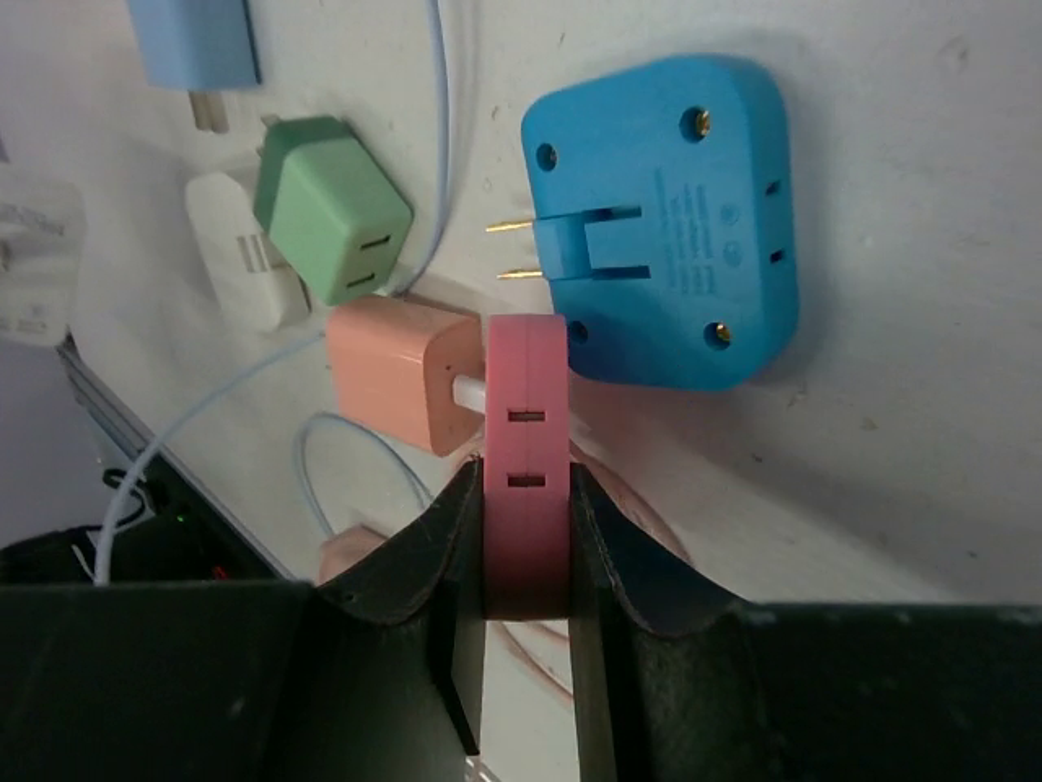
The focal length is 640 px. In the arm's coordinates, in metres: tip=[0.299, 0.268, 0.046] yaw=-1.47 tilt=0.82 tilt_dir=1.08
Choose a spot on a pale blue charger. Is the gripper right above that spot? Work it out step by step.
Pale blue charger: at (192, 36)
Where the gripper would land: (620, 422)
Gap right in the image ≈ -0.155 m
Gap up in the image ≈ 0.098 m
Image right, in the arm's axes = (cos(yaw), sin(yaw)) = (cos(-1.47), sin(-1.47)) = (0.101, -0.995)
Image up, in the arm's axes = (-sin(yaw), cos(yaw)) = (0.995, 0.101)
Move = gap right * image right + gap up * image up = -0.155 * (0.101, -0.995) + 0.098 * (0.995, 0.101) = (0.082, 0.164) m
Goal = tip + move = (0.299, 0.268) + (0.082, 0.164) = (0.381, 0.432) m
Length of the move = sqrt(0.082^2 + 0.164^2) = 0.183 m
Lined up (within 0.02 m)? 0.183 >= 0.02, so no
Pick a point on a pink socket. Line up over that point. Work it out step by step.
Pink socket: at (529, 409)
Where the gripper would land: (620, 422)
Gap right in the image ≈ 0.006 m (as if seen from straight overhead; perspective puts the point's pixel left of the landing spot)
Gap up in the image ≈ 0.022 m
Image right, in the arm's axes = (cos(yaw), sin(yaw)) = (cos(-1.47), sin(-1.47)) = (0.101, -0.995)
Image up, in the arm's axes = (-sin(yaw), cos(yaw)) = (0.995, 0.101)
Move = gap right * image right + gap up * image up = 0.006 * (0.101, -0.995) + 0.022 * (0.995, 0.101) = (0.022, -0.004) m
Goal = tip + move = (0.299, 0.268) + (0.022, -0.004) = (0.321, 0.264) m
Length of the move = sqrt(0.022^2 + (-0.004)^2) = 0.022 m
Lined up already (within 0.02 m)? 0.022 >= 0.02, so no
